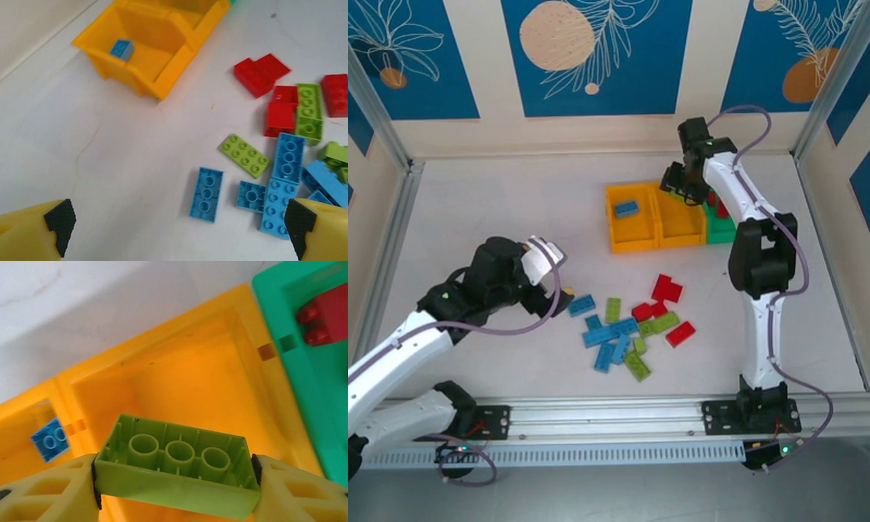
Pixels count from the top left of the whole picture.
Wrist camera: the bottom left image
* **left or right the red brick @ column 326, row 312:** Right
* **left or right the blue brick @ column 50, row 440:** Left
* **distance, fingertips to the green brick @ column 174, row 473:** 0.5 in
